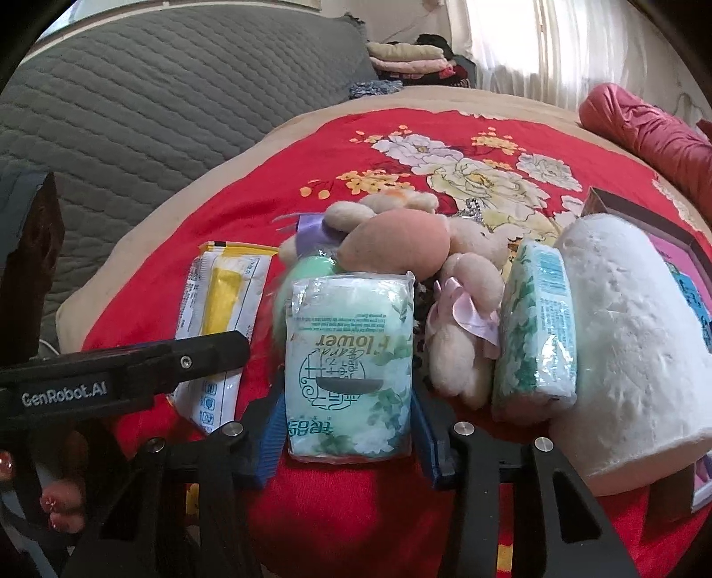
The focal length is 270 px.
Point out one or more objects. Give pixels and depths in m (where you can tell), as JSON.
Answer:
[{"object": "grey quilted headboard", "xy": [156, 111], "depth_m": 0.363}, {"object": "peach plush", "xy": [392, 242], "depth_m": 0.119}, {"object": "thick white paper roll", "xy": [632, 338]}, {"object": "dark-framed box", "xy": [685, 249]}, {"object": "cream bunny", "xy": [463, 311], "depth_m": 0.106}]

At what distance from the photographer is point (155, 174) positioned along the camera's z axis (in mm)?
408

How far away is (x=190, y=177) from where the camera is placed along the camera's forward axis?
48.9 cm

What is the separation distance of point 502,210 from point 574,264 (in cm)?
15.0

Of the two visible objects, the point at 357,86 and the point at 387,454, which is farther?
the point at 357,86

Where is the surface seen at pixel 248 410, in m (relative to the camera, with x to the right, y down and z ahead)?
(-0.036, 0.037, 0.085)

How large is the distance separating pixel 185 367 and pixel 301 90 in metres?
1.047

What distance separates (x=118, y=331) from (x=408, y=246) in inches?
9.61

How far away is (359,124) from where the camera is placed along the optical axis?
1.570 ft

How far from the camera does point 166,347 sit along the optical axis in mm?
90

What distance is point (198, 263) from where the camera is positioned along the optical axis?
14.7cm

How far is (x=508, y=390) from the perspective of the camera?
87 mm

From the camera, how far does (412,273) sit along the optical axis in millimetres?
120

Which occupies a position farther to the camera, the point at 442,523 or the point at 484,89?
the point at 484,89

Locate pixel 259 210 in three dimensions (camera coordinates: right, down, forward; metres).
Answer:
(-0.098, -0.101, 0.272)

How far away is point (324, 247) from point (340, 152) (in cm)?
30.9

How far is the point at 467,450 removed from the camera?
65 millimetres

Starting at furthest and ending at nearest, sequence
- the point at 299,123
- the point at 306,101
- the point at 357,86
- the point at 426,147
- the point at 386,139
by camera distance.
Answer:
the point at 357,86 > the point at 306,101 > the point at 299,123 > the point at 386,139 > the point at 426,147
